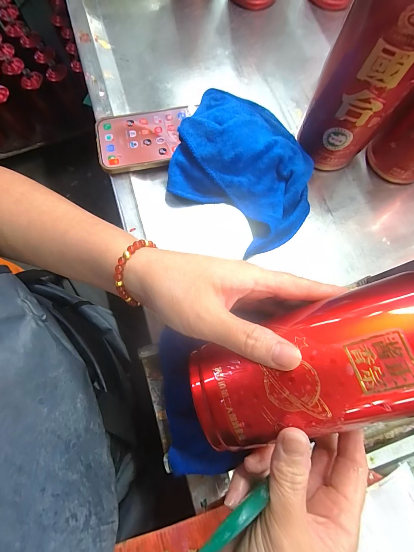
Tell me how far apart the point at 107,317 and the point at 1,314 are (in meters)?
0.189

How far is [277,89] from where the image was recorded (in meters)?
0.354

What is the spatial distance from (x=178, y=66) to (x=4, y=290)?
366 millimetres

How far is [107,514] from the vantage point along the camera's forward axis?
0.635ft

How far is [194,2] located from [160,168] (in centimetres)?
28.3

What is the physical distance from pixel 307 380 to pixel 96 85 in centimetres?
42.1

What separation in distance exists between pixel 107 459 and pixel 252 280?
204 mm

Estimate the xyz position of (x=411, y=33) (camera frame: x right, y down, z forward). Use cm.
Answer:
(13.4, -16.0, 18.1)

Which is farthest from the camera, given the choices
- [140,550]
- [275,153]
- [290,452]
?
[275,153]

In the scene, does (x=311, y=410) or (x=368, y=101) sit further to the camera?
(x=368, y=101)

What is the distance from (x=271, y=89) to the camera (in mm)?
355

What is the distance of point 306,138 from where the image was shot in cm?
30.5

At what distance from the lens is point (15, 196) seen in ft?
0.732

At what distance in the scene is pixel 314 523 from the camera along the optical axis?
6.24 inches

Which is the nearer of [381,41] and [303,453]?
[303,453]

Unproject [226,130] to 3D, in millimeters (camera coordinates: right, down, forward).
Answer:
(19, -147, 268)

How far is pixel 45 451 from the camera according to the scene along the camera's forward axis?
0.587 feet

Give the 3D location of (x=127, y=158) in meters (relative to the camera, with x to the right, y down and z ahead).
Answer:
(-0.095, -0.138, 0.306)

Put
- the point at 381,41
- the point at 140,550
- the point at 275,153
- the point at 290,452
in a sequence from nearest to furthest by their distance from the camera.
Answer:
1. the point at 290,452
2. the point at 381,41
3. the point at 140,550
4. the point at 275,153

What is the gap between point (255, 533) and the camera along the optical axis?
149mm

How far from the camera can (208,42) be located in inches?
14.66

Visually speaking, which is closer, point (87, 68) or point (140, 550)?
point (140, 550)

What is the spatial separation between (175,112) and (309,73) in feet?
0.618
